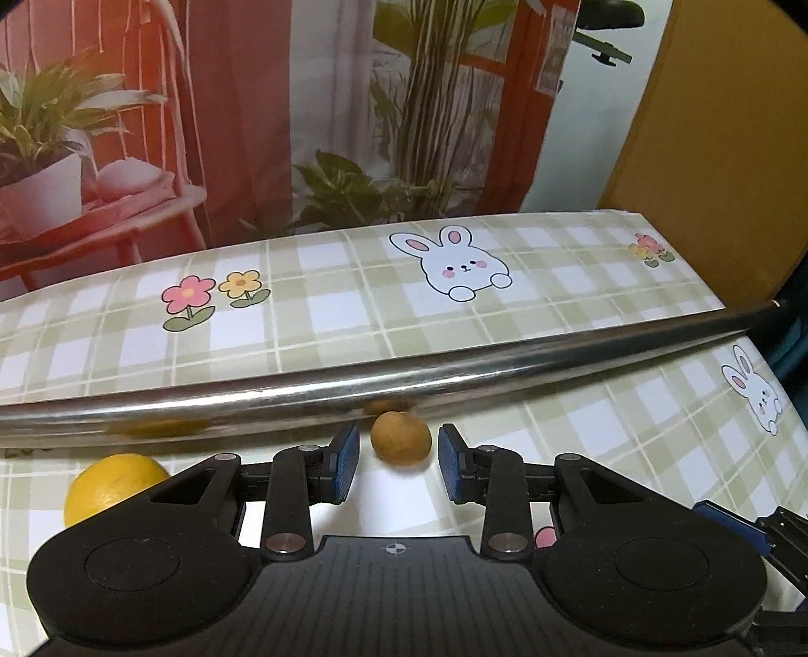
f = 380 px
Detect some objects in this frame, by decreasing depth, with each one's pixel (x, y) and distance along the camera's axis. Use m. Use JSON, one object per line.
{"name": "potted green plant", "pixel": [341, 195], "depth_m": 0.474}
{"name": "potted green plant", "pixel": [422, 131], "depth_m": 0.437}
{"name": "shiny metal pole", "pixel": [289, 400], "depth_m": 0.156}
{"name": "brown ball", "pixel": [398, 438], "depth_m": 0.151}
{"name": "yellow ball", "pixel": [109, 481], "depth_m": 0.098}

